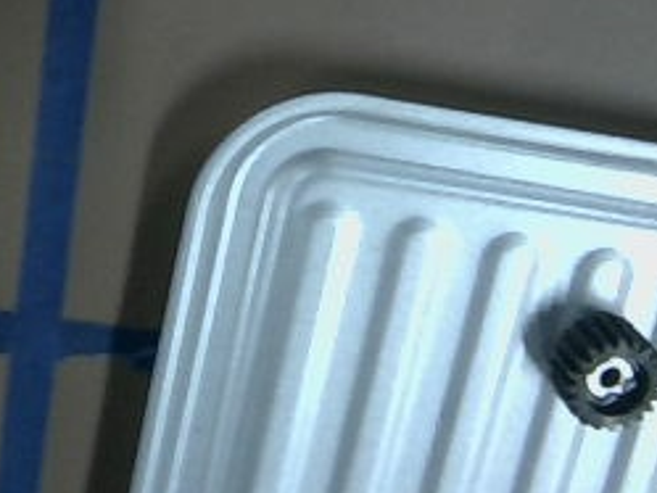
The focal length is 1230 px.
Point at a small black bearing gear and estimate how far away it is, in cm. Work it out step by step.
Location: (608, 367)
Edge pixels: (563, 330), (644, 410)
Size in pixels = sqrt((644 - 563)^2 + (410 - 330)^2) = 114 px
Real size ≈ 2.2 cm
Distance from the camera = focal length * real size / size in pixels = 1230 * 2.2 / 114 = 23.7 cm
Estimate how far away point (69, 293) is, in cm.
25.6
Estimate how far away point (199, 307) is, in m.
0.252
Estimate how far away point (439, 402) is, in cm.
26.3
